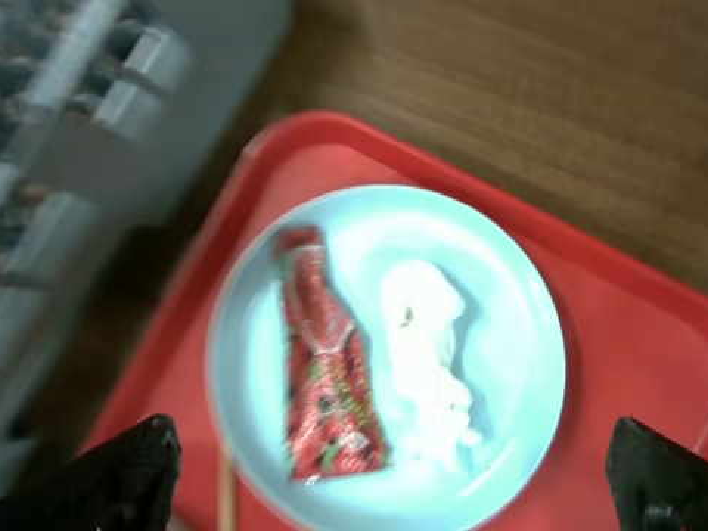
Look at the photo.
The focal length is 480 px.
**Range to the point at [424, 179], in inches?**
10.4in.

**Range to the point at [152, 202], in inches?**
11.3in.

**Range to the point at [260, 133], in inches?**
11.7in.

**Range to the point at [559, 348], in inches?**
8.9in.

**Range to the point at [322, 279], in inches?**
10.5in.

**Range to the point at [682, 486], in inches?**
2.6in.

